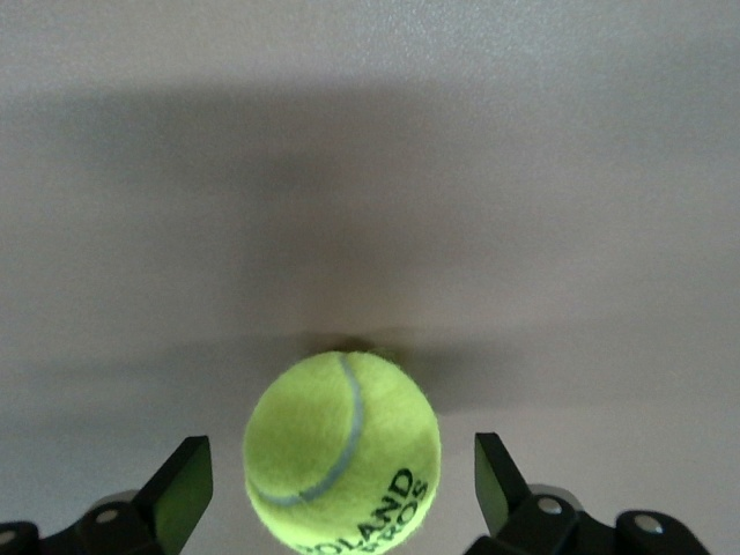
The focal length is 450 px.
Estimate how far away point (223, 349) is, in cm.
17.3
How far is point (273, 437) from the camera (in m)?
0.13
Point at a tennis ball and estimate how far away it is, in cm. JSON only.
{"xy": [342, 450], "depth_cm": 12.6}
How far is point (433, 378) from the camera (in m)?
0.18
